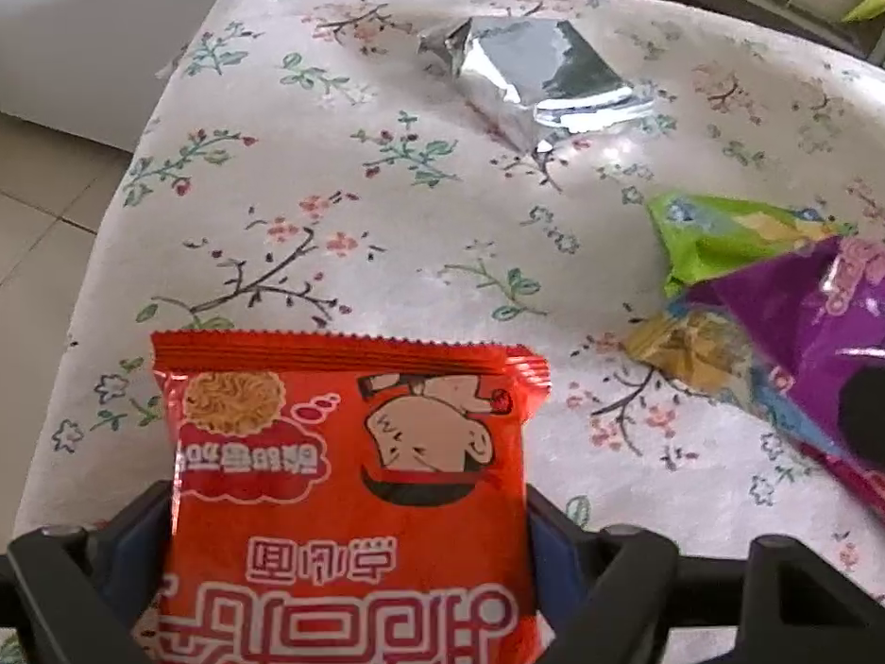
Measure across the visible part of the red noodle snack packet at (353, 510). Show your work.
Physical span ≈ 6.7 cm
Opposite edges: (170, 512), (525, 510)
Apparent span = √((525 - 170)² + (512 - 510)²) = 355 px
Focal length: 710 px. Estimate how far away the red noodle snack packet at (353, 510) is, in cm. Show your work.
Distance = focal length × physical span / apparent span = 710 × 6.7 / 355 = 13.4 cm
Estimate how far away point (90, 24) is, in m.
0.511
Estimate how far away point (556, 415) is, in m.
0.194
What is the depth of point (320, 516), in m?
0.128
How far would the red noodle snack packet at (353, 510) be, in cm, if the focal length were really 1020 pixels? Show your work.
Distance = focal length × physical span / apparent span = 1020 × 6.7 / 355 = 19.3 cm
